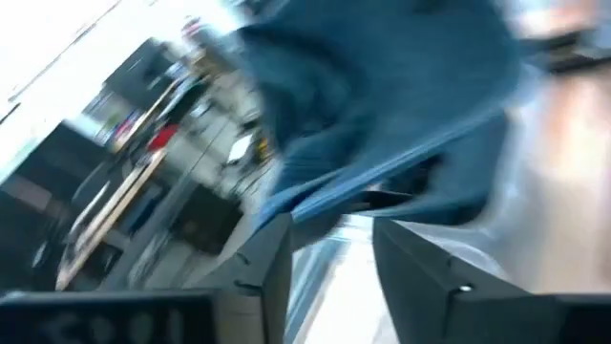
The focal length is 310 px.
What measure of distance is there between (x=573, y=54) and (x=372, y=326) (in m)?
0.45

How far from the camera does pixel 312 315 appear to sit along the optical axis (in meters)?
0.47

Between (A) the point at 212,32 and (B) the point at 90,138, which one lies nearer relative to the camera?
(B) the point at 90,138

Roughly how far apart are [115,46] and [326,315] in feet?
11.86

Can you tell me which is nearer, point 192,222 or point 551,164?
point 551,164

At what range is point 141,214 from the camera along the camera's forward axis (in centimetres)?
283.1

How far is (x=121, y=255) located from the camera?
106.21 inches

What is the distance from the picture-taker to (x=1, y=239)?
2.48 metres

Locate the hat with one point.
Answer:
[383, 105]

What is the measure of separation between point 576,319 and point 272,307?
2.17 inches

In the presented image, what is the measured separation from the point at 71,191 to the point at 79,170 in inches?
7.97

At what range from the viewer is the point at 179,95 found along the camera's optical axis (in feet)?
10.99

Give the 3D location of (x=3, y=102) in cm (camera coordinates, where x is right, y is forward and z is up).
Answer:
(-266.2, 267.7, 63.2)

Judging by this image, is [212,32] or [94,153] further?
[212,32]

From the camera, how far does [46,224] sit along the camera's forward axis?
2.65m

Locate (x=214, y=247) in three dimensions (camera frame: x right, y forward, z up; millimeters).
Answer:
(-841, 2766, -644)

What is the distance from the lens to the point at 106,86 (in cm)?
301.9

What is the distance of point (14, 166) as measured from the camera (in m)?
2.59
